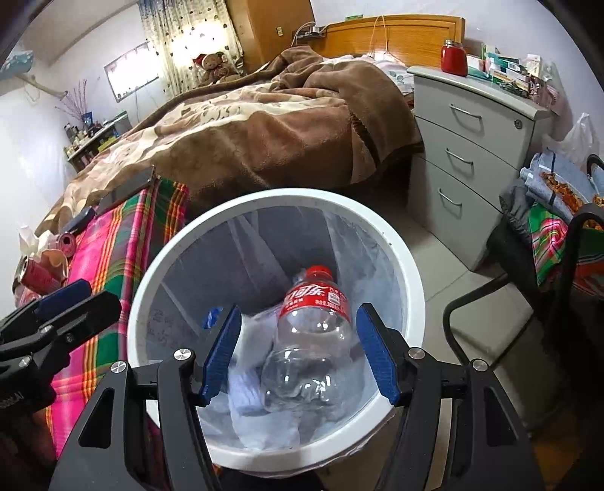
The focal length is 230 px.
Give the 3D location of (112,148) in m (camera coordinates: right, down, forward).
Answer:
(-1.278, -0.722, 1.126)

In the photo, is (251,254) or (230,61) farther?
(230,61)

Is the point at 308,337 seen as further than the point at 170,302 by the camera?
No

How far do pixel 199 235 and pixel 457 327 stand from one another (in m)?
0.694

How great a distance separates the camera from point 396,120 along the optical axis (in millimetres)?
544

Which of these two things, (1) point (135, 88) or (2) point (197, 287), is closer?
(2) point (197, 287)

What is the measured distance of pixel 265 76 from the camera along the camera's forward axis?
1.132 metres

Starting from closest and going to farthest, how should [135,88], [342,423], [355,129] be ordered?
[342,423], [355,129], [135,88]

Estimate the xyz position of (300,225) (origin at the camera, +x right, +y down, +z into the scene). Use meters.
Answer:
(0.005, -0.028, 0.242)

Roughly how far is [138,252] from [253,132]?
0.445 meters

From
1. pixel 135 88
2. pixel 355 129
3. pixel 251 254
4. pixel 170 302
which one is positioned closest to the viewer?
pixel 170 302

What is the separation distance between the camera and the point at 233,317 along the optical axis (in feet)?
0.336

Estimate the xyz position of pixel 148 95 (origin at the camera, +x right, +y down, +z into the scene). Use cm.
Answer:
(-155.8, -165.9, 168.4)

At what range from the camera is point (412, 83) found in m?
0.539

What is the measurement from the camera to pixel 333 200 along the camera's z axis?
0.663 feet

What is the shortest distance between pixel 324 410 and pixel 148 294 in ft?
0.580

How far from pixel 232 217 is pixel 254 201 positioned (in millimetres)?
29

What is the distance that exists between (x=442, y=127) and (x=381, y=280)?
0.582 meters

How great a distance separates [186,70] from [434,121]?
2.401 meters

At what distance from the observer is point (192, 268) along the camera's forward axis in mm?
230

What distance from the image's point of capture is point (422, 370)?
63 millimetres

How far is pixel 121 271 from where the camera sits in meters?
0.220

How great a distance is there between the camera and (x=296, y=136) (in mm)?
558
